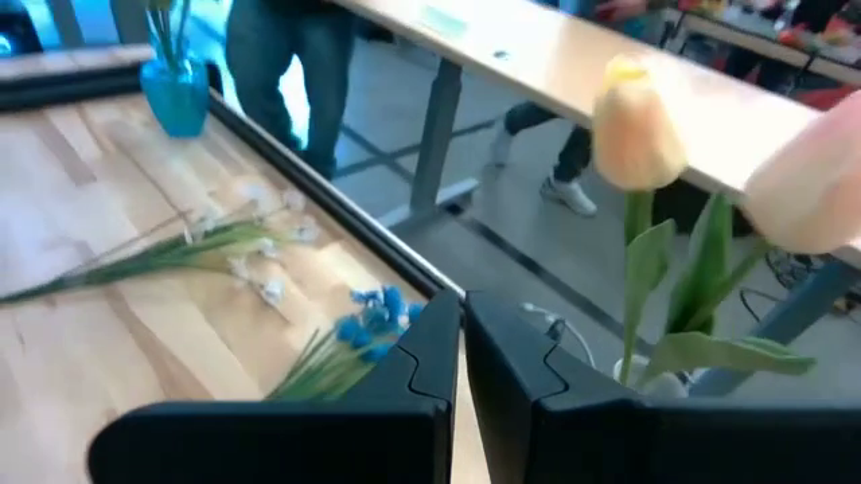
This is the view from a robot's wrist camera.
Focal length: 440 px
### Would the blue vase at (175, 82) mostly fit inside a crop of the image's right half?
no

### Answer false or true: the peach-yellow tulip bud at (641, 160) would be the longer one if set beside the blue vase at (175, 82).
false

### For the sentence 'the peach-yellow tulip bud at (641, 160) is ___ than the blue vase at (175, 82)', which word would give a correct statement, smaller or bigger?
smaller

### Scanning the image like a line of English text, which would you come to first, the blue vase at (175, 82) or the peach-yellow tulip bud at (641, 160)?
the blue vase

### Which is safer from a crop that removes the top part of the photo, the blue vase at (175, 82) or the peach-yellow tulip bud at (641, 160)?
the peach-yellow tulip bud

### If you index the photo as a matrix with rows counted from the top, does the peach-yellow tulip bud at (641, 160) sit in an earlier row than the blue vase at (175, 82)?
no

